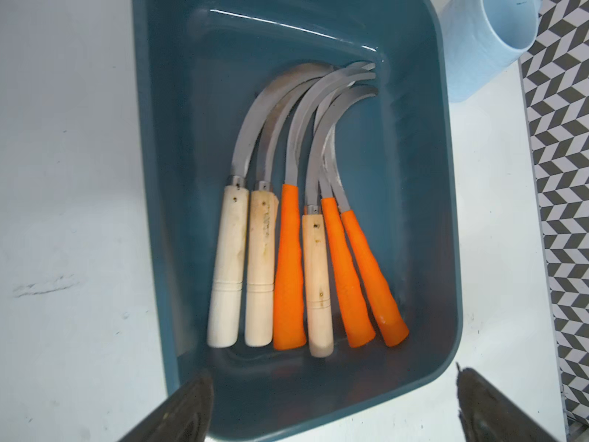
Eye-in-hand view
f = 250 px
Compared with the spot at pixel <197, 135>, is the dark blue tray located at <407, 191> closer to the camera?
no
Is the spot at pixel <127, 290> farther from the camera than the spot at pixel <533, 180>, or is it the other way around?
the spot at pixel <533, 180>
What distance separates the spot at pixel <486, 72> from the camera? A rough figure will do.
28 cm
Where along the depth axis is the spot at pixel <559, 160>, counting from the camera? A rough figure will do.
39 cm
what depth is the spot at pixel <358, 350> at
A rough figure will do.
24 cm
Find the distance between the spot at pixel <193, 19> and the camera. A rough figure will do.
23 cm
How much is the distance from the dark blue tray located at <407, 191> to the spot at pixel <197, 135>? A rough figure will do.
22 cm
